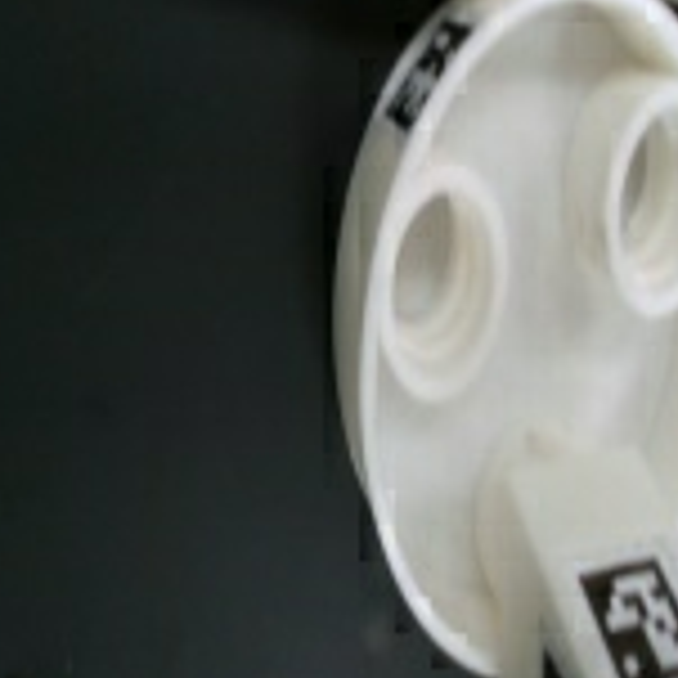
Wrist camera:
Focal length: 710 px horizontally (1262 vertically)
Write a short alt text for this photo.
A round white part with raised circular sockets and black-and-white markers sits against a dark surface.
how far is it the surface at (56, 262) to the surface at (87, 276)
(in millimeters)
8
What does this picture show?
It shows a blurry close-up of a white rounded part with open sockets and a white piece bearing a printed marker, on a dark background.
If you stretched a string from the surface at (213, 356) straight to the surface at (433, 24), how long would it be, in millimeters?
75
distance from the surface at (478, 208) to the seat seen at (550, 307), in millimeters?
40
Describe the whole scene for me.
A white, rounded part with a raised rim fills the right side of the view and runs out of the frame. Inside it are hollow ring-shaped sockets, and a white block-like piece with a black-and-white square marker is at the lower right. The left side is a plain, very dark surface.
